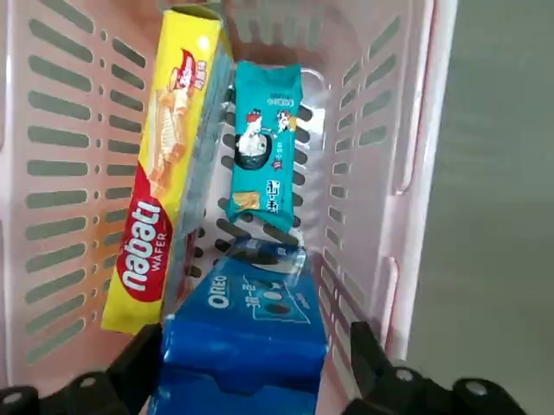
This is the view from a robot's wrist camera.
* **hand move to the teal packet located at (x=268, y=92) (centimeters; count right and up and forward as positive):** +0, +13, +11
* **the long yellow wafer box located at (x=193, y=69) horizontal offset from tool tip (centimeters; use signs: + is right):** -4
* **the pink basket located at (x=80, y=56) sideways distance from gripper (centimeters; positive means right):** -10
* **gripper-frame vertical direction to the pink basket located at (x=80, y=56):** up
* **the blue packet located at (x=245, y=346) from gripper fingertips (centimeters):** 4
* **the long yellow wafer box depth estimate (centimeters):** 19
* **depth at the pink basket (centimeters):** 19
